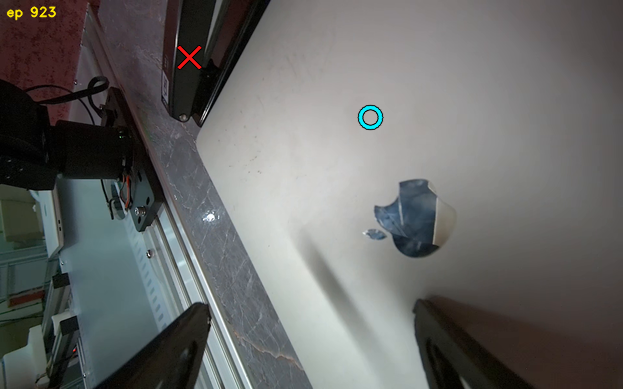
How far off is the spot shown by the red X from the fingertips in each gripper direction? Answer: left 86 mm, then up 98 mm, then forward 115 mm
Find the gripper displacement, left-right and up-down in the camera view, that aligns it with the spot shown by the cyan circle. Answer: right 31 mm, then up 69 mm
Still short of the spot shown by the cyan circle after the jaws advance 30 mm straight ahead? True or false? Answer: true
